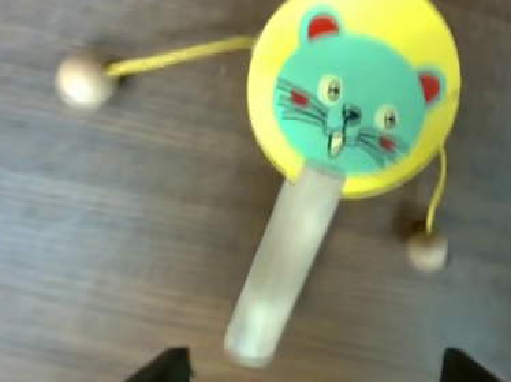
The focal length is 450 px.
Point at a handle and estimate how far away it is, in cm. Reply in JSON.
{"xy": [283, 259], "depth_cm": 11.3}
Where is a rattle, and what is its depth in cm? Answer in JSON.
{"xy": [351, 82], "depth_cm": 10.0}
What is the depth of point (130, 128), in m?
0.109
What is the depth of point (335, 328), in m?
0.144
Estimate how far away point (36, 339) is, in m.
0.134
